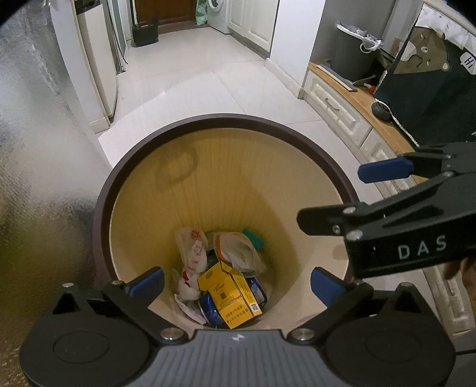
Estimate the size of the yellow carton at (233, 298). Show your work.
Physical size ≈ 9.7 cm
Edges: (210, 267), (249, 320)
Size in the image = √((249 - 210)² + (320 - 267)²) = 66 px
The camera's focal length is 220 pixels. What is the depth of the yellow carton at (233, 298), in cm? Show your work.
Distance = focal length · physical size / size in the image = 220 · 9.7 / 66 = 32.3 cm
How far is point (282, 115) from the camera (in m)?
1.034
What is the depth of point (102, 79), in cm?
74.8
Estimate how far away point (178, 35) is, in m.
1.654
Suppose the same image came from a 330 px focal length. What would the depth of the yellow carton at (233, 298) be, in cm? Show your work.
Distance = focal length · physical size / size in the image = 330 · 9.7 / 66 = 48.5 cm
